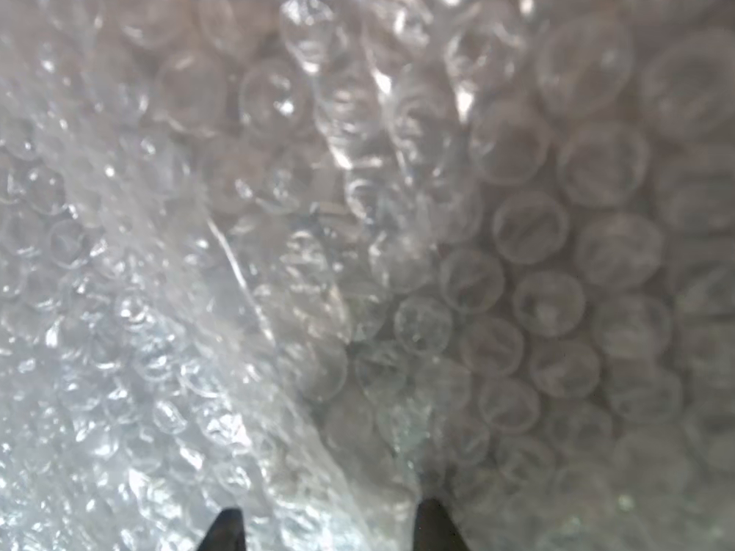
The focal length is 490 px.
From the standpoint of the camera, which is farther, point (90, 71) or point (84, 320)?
point (84, 320)

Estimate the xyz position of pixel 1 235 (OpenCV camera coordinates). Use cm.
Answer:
(-8.5, -0.9, 10.7)

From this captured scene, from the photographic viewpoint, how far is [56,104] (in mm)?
89

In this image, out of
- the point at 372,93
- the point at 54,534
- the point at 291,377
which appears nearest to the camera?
the point at 372,93

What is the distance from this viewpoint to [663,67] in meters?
0.062

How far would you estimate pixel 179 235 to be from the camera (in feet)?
0.302

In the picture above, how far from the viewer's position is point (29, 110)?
3.62 inches

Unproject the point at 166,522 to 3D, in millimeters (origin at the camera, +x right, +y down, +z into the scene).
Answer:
(-52, 59, 127)

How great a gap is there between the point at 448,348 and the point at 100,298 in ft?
0.247

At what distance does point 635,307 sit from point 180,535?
117mm

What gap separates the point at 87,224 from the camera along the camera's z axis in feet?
0.323

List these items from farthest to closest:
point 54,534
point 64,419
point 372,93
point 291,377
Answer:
1. point 54,534
2. point 64,419
3. point 291,377
4. point 372,93

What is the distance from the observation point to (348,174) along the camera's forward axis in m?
0.078

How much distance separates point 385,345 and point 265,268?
0.083ft

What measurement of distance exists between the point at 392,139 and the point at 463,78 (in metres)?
0.013

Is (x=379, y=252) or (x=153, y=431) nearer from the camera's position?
(x=379, y=252)

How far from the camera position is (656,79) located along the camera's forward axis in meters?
0.062

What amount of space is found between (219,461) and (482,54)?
0.095 meters

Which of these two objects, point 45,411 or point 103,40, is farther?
point 45,411

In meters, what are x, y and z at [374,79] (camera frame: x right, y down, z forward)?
(0.001, -0.027, 0.072)

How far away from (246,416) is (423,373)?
4.1 cm

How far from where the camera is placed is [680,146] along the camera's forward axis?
0.210 feet

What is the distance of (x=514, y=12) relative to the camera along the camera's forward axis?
6.4 centimetres
